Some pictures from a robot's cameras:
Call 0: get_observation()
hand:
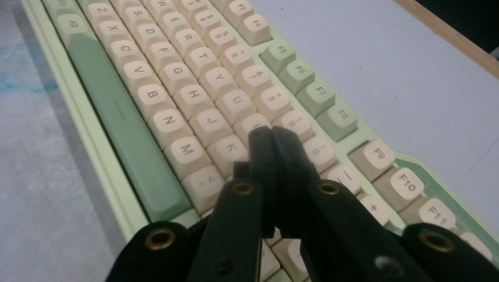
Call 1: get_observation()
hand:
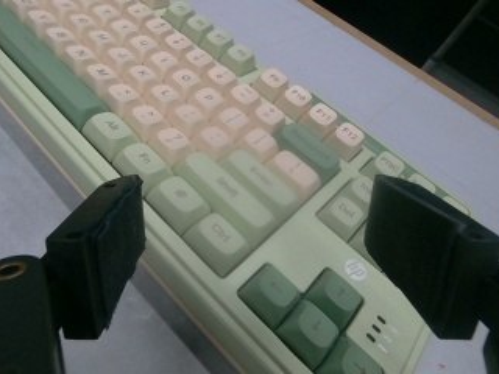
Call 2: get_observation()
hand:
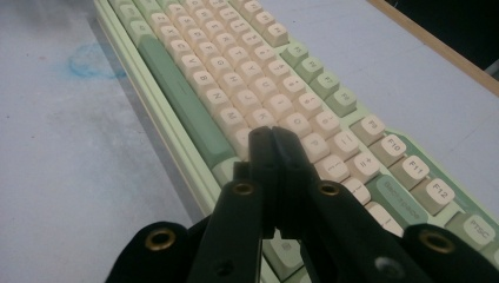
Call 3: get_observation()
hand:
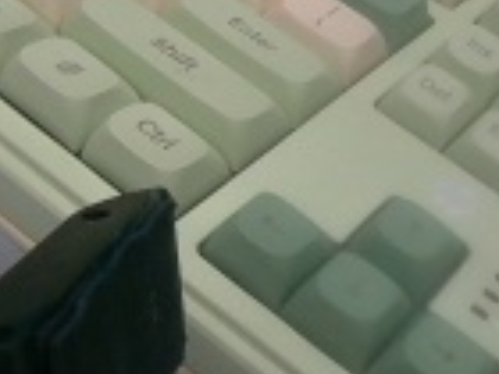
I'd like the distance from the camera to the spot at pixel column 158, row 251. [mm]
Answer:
96 millimetres
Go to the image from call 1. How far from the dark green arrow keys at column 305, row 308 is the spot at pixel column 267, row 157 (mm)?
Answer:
77 millimetres
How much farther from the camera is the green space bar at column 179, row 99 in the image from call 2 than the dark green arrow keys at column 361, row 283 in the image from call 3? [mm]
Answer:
29 millimetres
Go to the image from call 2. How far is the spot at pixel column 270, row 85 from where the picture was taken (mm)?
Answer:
187 millimetres
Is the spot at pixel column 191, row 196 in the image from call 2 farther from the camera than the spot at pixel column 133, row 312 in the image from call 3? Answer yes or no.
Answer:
yes
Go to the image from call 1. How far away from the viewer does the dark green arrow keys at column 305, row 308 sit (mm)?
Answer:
125 millimetres
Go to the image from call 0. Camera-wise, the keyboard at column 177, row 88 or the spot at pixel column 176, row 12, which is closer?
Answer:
the keyboard at column 177, row 88
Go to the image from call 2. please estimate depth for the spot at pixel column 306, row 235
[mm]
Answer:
76 millimetres
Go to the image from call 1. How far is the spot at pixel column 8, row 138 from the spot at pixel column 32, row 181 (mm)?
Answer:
31 millimetres
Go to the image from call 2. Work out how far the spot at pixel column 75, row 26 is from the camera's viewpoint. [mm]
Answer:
225 millimetres
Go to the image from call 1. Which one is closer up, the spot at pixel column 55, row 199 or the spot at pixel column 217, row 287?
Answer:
the spot at pixel column 217, row 287
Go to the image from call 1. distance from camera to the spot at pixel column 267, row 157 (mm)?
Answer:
173 millimetres
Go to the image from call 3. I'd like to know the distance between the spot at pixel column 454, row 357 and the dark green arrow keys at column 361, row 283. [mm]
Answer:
21 millimetres
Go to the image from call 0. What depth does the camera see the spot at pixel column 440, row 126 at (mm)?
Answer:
215 millimetres
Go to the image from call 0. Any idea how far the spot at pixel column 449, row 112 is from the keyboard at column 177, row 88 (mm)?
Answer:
236 millimetres
